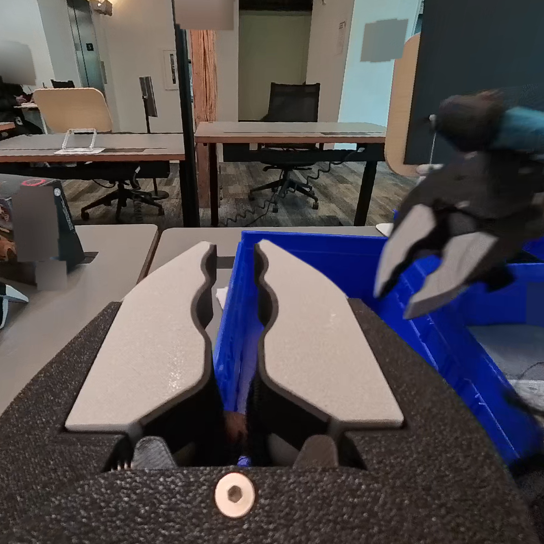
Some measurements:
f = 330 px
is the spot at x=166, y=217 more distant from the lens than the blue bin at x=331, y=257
Yes
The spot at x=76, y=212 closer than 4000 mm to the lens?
Yes
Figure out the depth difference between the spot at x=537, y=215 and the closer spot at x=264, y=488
207 mm
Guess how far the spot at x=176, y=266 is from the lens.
107 mm
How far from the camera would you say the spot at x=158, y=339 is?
80 mm
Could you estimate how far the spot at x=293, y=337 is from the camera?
84 mm
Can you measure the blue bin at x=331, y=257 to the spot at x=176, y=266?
378 mm
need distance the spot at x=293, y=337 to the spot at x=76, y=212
3187 mm
